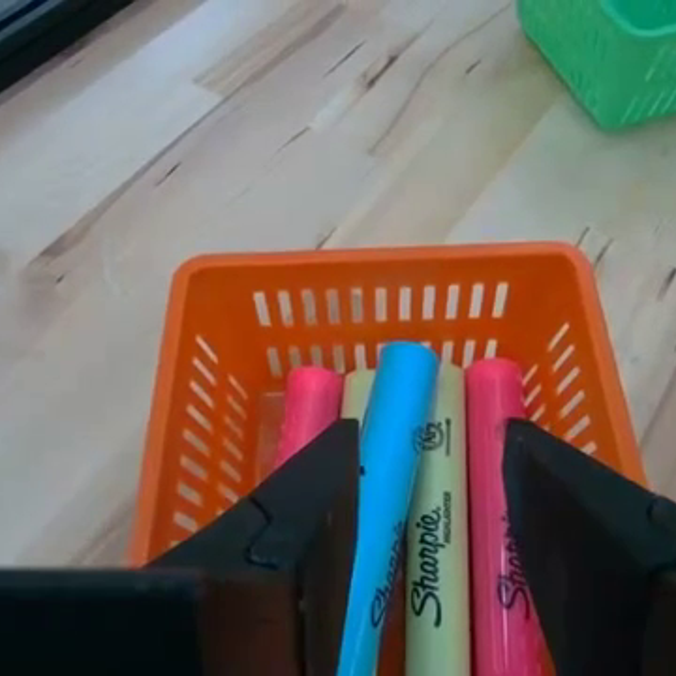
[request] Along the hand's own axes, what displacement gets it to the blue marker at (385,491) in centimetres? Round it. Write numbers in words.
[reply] One centimetre to the left, then three centimetres down, then four centimetres forward.
